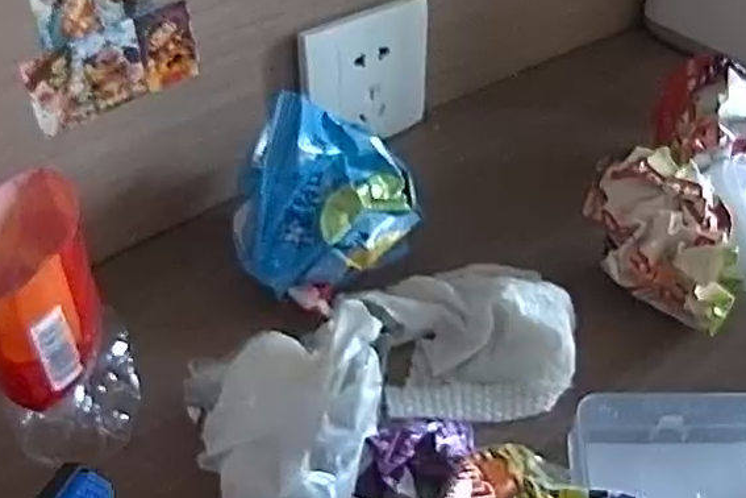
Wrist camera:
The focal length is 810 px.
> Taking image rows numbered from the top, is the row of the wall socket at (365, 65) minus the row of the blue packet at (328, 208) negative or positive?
Negative.
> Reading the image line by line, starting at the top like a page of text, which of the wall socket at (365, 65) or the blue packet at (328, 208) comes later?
The blue packet.
